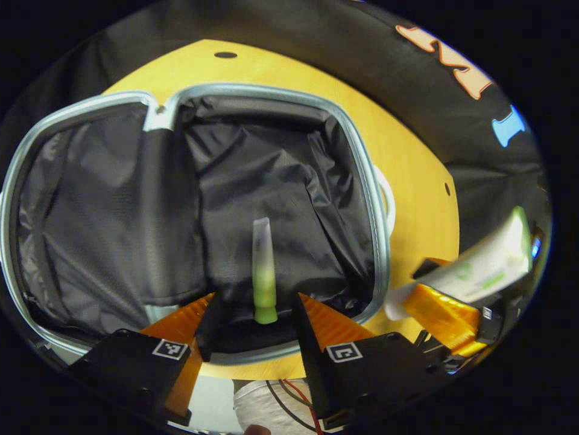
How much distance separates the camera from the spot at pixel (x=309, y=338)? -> 3.3in
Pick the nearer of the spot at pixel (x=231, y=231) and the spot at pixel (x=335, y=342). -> the spot at pixel (x=335, y=342)
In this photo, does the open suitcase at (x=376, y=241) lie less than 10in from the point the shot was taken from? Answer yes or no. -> yes
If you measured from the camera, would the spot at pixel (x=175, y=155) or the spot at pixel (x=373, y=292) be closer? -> the spot at pixel (x=175, y=155)
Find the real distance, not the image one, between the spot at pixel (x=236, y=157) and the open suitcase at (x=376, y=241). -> 8.2in
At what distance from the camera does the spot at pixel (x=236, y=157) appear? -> 8.7in
